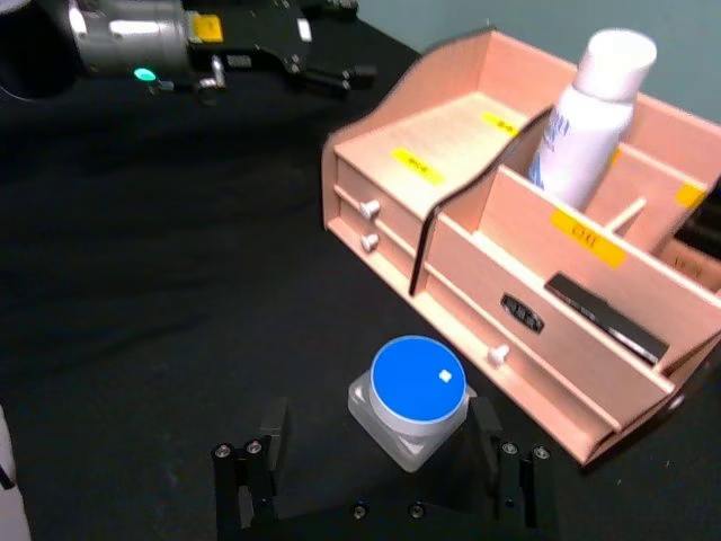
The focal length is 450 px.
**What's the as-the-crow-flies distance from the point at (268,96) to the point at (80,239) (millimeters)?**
295 mm

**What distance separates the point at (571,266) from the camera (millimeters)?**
290 mm

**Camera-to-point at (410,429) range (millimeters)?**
240 mm

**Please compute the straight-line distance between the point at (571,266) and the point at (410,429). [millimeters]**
152 mm

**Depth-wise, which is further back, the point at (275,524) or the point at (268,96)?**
the point at (268,96)

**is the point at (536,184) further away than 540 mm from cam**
no

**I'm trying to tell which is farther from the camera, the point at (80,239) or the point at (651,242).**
the point at (80,239)

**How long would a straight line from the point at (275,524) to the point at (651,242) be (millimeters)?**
307 mm

